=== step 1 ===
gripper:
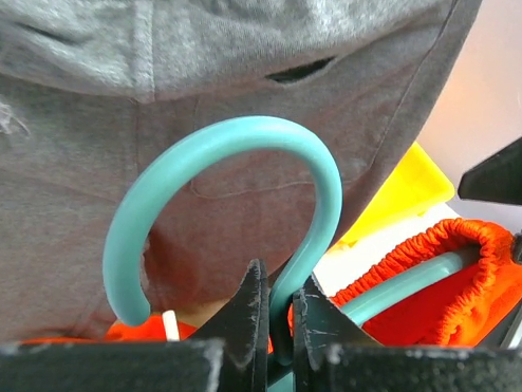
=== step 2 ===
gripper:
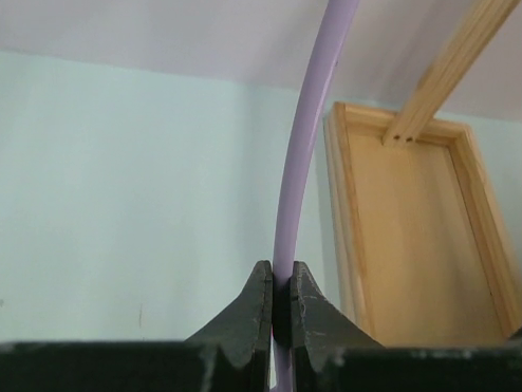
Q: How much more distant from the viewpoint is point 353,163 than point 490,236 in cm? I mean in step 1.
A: about 15.3cm
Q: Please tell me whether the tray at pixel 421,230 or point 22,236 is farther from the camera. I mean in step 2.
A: the tray at pixel 421,230
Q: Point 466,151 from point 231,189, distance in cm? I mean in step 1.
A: about 51.2cm
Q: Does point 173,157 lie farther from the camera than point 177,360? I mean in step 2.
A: yes
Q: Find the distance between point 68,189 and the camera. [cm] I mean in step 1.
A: about 22.8cm
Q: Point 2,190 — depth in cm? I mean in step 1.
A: about 20.8cm
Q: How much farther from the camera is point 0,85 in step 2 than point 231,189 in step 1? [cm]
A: 29.1cm
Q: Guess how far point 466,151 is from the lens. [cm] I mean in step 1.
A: about 66.3cm
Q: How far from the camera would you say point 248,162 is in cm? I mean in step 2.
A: about 59.8cm
